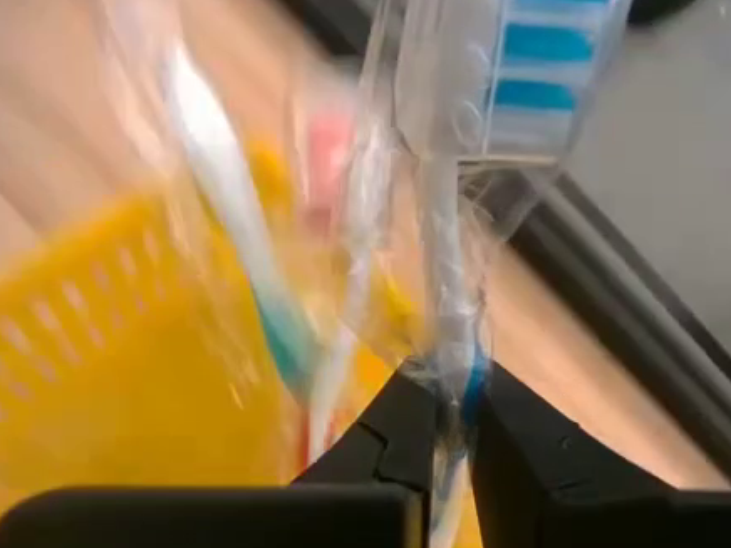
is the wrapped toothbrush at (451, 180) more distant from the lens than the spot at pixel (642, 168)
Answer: No.
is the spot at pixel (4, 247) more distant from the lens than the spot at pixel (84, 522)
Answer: Yes.
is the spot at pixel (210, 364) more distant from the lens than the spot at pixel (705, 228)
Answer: No.
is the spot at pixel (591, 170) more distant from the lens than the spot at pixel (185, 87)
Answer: Yes.
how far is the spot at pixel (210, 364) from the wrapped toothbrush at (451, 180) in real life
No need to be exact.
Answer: 9 centimetres.
